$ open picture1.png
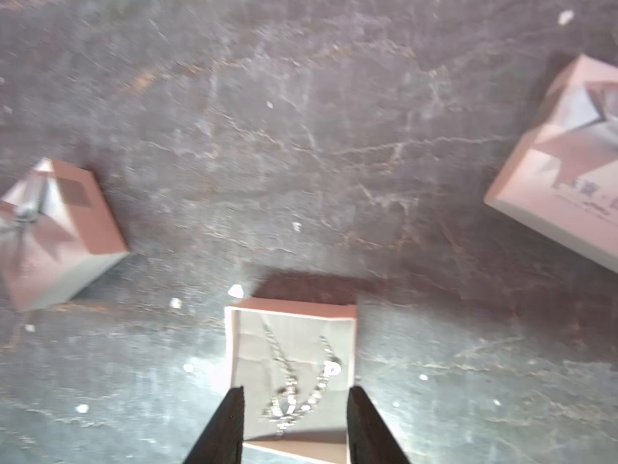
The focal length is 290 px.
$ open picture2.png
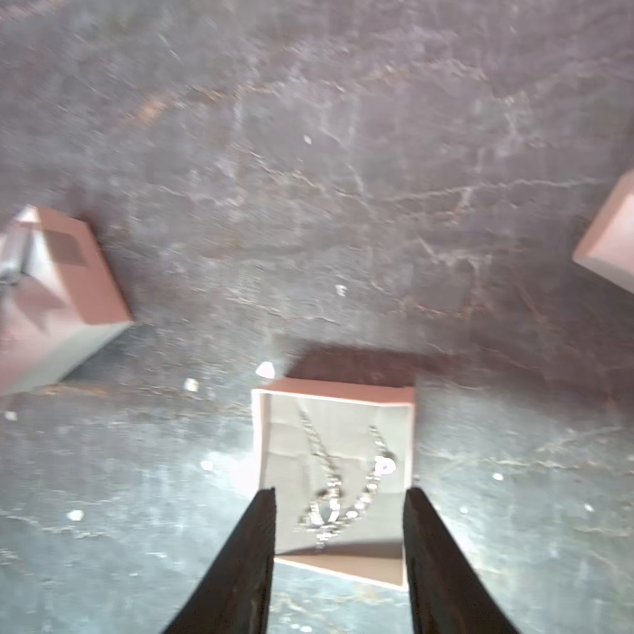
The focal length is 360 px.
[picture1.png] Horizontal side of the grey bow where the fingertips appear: right
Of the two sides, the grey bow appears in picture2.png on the left.
